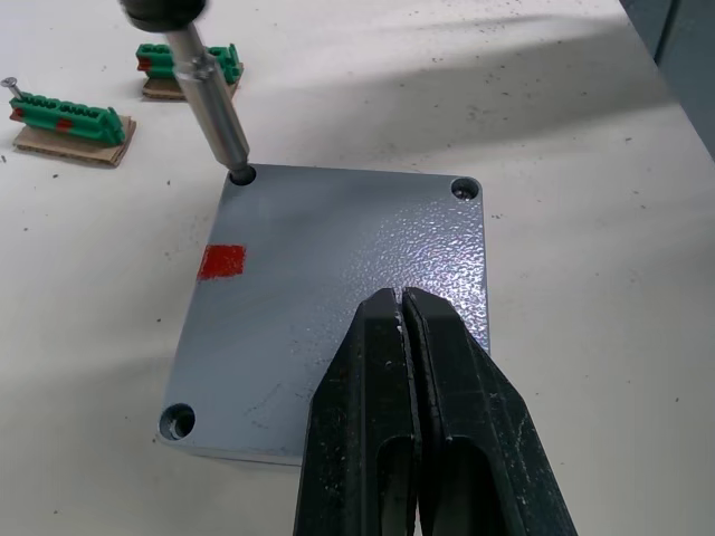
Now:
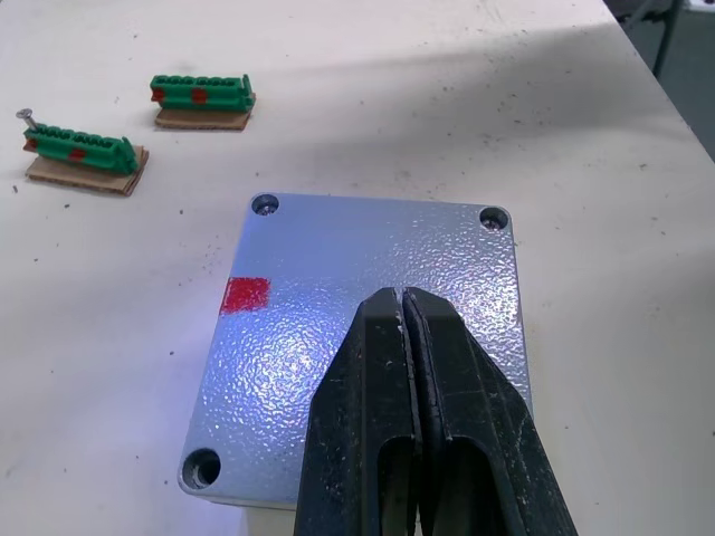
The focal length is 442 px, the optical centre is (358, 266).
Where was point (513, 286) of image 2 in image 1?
[479, 254]
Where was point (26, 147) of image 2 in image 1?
[12, 117]
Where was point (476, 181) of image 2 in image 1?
[461, 153]
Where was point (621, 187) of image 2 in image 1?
[605, 160]
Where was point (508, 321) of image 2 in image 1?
[473, 287]
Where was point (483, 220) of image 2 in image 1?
[454, 190]
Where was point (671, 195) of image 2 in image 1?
[654, 170]
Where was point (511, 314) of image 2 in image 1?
[476, 280]
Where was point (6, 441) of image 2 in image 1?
[1, 402]
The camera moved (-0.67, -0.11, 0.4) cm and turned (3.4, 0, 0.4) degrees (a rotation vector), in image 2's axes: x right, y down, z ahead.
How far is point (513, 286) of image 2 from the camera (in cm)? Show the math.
Same point in image 1: (479, 254)
Lens distortion: small
Without the rotation = (479, 254) rotated by (-3.4, 0, -0.4) degrees = (479, 279)
Shift in x = 479 − 513 = -34 px
Pixels from centre = 479 − 358 = 121 px
Depth = (focal length × move right − pixels from centre × move ahead) ÷ shift = (442 × (-0.67) − 121 × 0.4) ÷ (-34) = (-296.14 − 48.4) ÷ (-34) = -344.54 ÷ (-34) = 10.1 cm
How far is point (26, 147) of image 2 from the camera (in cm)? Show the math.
Same point in image 1: (12, 117)
Lens distortion: small
Without the rotation = (12, 117) rotated by (-3.4, 0, -0.4) degrees = (17, 148)
Shift in x = 17 − 26 = -9 px, too small to triangulate
Estimated depth ≈ 19.5 cm
